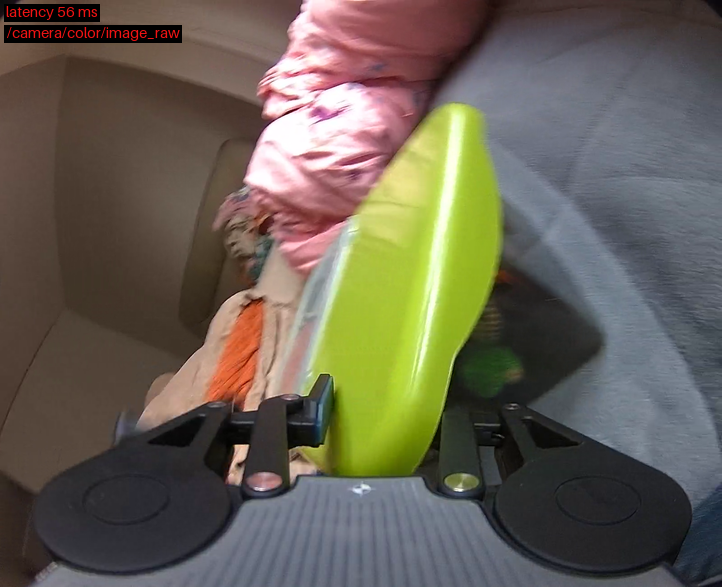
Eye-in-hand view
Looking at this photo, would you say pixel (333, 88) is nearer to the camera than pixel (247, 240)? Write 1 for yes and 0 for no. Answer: 1
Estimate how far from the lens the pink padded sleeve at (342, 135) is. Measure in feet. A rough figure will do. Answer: about 2 feet
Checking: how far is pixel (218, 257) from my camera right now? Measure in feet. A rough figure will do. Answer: about 7 feet
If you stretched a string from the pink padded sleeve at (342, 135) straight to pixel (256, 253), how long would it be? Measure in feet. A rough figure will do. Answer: about 4 feet
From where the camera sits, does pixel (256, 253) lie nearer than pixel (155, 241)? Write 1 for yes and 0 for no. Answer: 1
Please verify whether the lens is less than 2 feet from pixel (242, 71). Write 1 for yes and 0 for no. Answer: 0
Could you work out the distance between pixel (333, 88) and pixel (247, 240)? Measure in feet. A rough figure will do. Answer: about 4 feet
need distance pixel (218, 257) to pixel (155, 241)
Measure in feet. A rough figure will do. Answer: about 2 feet
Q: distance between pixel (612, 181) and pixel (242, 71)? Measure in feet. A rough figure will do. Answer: about 6 feet
